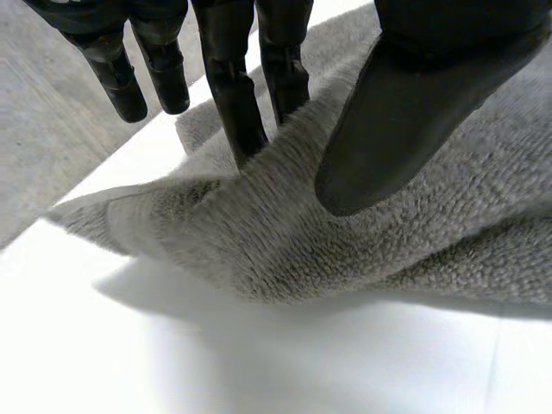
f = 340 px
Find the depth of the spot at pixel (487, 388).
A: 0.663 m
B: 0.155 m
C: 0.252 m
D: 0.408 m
B: 0.155 m
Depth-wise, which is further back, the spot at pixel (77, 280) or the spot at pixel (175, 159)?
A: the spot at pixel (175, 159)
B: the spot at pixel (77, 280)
A: the spot at pixel (175, 159)
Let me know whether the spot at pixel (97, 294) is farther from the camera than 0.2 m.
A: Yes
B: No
A: Yes
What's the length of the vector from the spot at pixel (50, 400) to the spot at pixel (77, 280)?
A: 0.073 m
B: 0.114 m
B: 0.114 m
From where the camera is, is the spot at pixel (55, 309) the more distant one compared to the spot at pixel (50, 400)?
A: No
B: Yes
B: Yes
